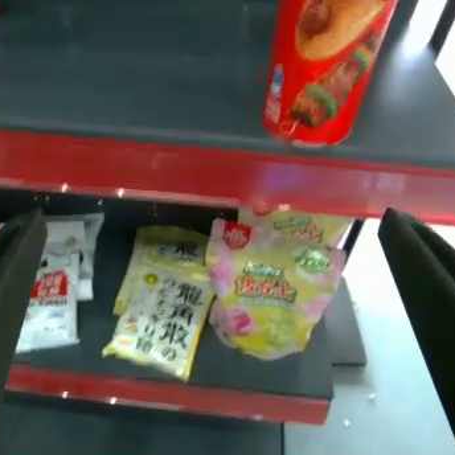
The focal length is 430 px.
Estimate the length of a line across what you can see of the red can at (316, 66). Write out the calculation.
True span ≈ 6.1 cm
Edges: (272, 61), (370, 74)
Span in the image = √((370 - 272)² + (74 - 61)²) = 99 px
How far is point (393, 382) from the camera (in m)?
1.209
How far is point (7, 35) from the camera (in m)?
0.439
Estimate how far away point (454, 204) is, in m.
0.303
